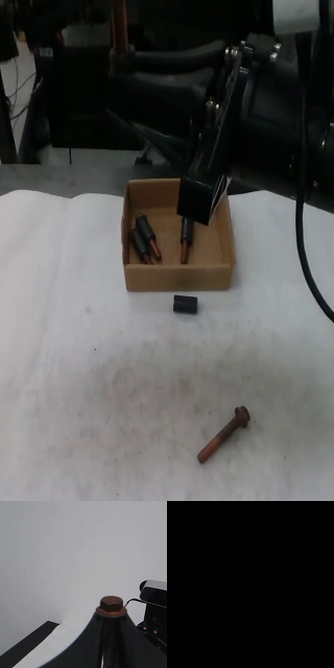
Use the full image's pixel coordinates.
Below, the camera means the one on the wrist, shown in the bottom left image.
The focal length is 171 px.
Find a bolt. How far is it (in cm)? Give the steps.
Position in the image: (111, 605)
Endpoints: (100, 604), (122, 604)
Apparent size = 122 - 100 = 22 px
Physical size ~ 1.4 cm
Depth = focal length * physical size / apparent size = 171 * 1.4 / 22 = 10.9 cm
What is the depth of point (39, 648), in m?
0.648
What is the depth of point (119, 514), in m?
0.587
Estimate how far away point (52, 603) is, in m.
0.777
